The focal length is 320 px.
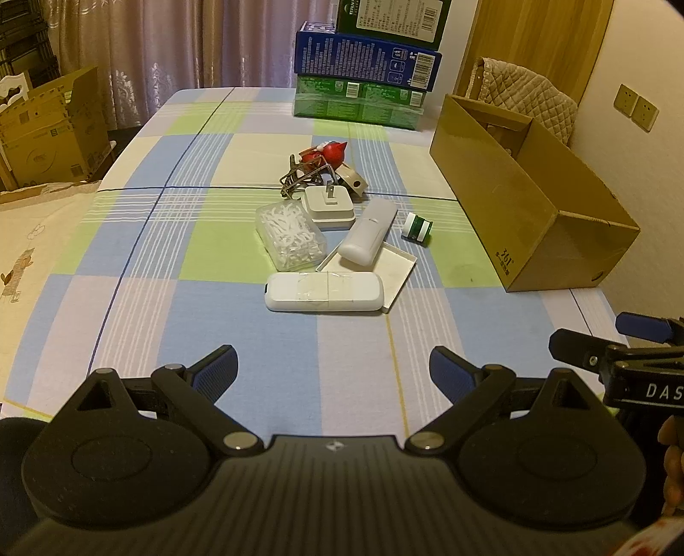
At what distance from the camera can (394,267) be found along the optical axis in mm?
363

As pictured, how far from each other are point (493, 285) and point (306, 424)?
27.9cm

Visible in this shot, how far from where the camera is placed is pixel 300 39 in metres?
0.47

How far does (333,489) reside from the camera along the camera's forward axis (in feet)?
0.15

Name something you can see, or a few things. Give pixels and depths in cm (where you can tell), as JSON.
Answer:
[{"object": "white flat case", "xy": [323, 292], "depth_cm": 30.2}, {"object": "shallow white lid", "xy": [384, 269]}, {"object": "grey case", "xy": [368, 233], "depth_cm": 35.8}, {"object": "metal clip", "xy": [299, 177], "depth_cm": 42.8}, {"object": "open cardboard box", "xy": [526, 205], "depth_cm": 31.3}, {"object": "green-and-white jar", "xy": [417, 228], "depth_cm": 38.3}]

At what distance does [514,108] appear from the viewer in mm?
729

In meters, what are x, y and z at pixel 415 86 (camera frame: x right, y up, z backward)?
(0.162, 0.375, -0.552)

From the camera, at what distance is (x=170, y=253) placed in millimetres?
338

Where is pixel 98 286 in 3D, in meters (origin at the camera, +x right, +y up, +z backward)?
(-0.268, -0.017, -0.290)

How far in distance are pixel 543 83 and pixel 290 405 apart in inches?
40.50

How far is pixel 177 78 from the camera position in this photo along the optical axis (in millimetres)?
1288

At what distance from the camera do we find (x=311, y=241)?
1.127 feet

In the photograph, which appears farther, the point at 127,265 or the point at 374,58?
the point at 374,58

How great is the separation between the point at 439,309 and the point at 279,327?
17.0cm

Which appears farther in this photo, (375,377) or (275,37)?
(275,37)

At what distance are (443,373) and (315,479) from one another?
0.08 m

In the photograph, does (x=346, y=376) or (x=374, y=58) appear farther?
(x=374, y=58)

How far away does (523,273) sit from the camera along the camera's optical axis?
0.33 m
